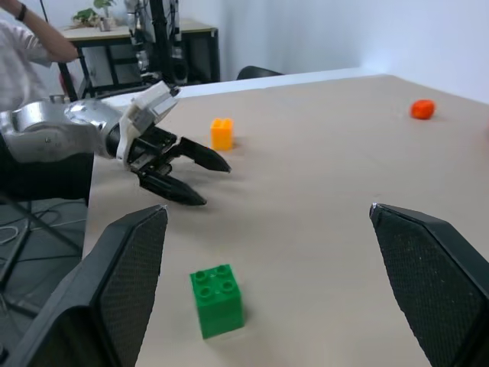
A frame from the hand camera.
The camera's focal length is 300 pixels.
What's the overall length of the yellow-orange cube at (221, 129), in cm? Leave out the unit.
4.7
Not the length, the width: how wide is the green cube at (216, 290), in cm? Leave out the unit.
2.9
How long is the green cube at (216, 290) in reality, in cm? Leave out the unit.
4.6
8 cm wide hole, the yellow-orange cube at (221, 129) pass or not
yes
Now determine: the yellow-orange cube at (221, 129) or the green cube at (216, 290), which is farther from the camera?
yellow-orange cube
